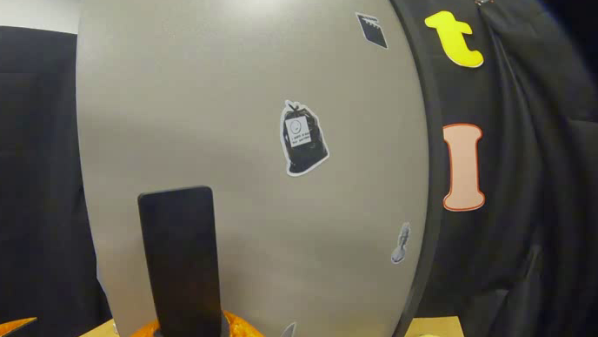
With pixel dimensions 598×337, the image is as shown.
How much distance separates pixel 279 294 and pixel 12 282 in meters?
1.026

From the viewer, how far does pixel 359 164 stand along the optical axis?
196 mm

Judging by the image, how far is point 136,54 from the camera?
123 mm

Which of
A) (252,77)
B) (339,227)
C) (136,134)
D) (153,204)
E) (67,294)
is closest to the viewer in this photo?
(153,204)

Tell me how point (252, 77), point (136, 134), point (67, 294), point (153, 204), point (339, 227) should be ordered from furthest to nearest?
point (67, 294)
point (339, 227)
point (252, 77)
point (136, 134)
point (153, 204)

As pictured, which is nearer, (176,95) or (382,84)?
(176,95)

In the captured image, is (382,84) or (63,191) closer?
(382,84)

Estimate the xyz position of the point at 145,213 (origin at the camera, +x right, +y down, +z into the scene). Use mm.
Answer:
(-61, 20, 97)

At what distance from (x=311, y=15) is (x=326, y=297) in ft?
0.768

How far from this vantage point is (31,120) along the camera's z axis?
23.69 inches

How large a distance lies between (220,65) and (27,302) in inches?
43.95

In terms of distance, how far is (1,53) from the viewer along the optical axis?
0.468m

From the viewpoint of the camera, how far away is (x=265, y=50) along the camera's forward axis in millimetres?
165

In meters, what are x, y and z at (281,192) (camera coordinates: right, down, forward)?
(-0.011, 0.016, 0.165)

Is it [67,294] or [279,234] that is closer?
[279,234]

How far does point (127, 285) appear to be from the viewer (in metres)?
0.111

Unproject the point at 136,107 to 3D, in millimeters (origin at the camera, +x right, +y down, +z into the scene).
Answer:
(-82, -39, 123)

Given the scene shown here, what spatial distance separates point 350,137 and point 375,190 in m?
0.048

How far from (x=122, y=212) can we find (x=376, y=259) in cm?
18.8

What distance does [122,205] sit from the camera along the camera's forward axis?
4.55 inches

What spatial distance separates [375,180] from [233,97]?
0.394 ft

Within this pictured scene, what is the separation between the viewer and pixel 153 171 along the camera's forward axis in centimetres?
12.6

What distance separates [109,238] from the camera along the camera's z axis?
11.0 centimetres
